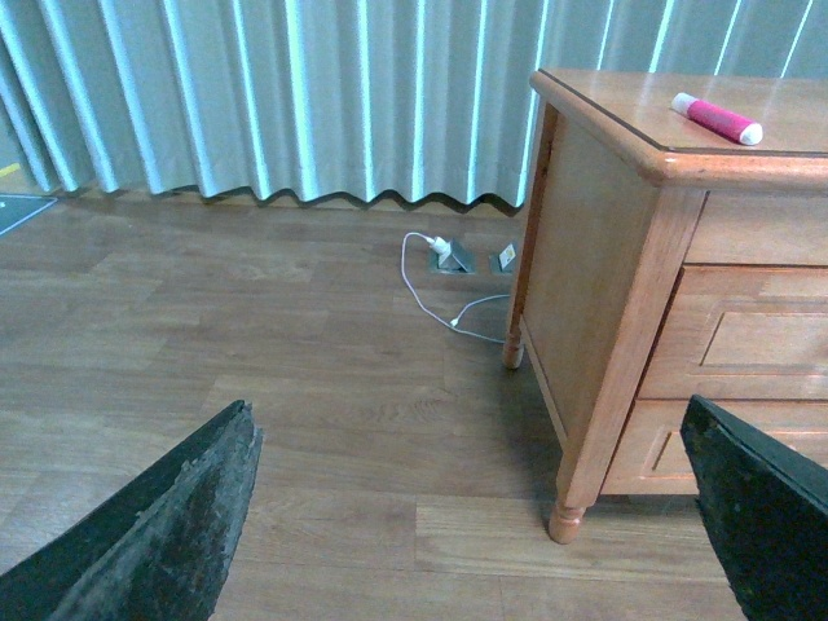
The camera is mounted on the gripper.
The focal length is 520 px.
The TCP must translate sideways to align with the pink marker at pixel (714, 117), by 0.23 m to the right.
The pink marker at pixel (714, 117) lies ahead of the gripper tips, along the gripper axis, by 0.36 m.
